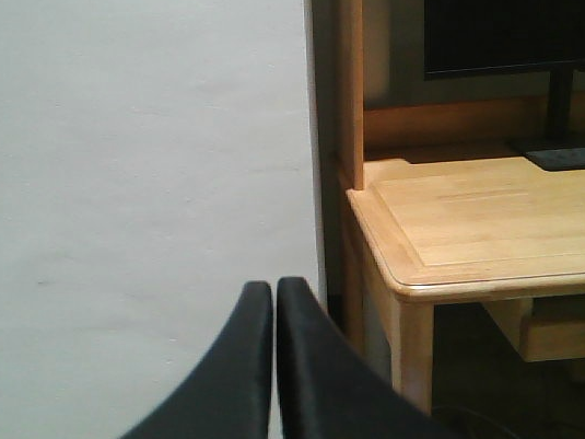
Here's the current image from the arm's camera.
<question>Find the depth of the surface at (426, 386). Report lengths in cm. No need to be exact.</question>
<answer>65 centimeters</answer>
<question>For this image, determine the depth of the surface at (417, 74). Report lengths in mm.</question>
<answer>1060 millimeters</answer>
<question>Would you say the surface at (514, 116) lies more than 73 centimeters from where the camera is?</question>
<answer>yep</answer>
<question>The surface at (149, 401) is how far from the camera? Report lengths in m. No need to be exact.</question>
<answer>1.00 meters</answer>
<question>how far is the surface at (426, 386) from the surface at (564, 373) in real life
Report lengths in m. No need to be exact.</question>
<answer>1.05 meters</answer>
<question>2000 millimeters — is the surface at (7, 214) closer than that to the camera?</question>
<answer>yep</answer>
